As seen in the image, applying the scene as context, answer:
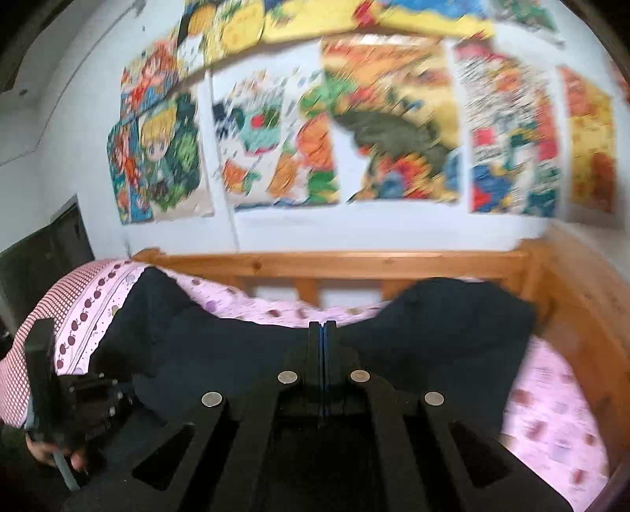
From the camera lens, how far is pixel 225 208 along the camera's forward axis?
0.563 meters

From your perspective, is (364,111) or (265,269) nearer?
(364,111)

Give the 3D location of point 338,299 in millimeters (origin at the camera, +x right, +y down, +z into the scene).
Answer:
(49, 76, 555)

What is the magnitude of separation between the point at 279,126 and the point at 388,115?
0.221 meters

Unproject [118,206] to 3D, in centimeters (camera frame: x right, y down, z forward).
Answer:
(-74.7, -22.2, 67.2)

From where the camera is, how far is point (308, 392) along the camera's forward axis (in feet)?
0.232

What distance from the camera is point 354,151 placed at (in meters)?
0.437

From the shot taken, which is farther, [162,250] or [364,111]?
[162,250]

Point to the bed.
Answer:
(551,413)

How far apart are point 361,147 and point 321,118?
0.097m

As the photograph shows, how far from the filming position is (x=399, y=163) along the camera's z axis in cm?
42.5

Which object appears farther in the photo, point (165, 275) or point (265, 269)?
point (265, 269)

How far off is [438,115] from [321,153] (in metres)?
0.251

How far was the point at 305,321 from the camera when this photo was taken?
1.083ft

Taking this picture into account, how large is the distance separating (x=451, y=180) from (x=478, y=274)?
7.67 inches

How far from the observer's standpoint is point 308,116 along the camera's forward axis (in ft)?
1.383

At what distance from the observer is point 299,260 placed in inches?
19.78

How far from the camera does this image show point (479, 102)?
1.035 ft
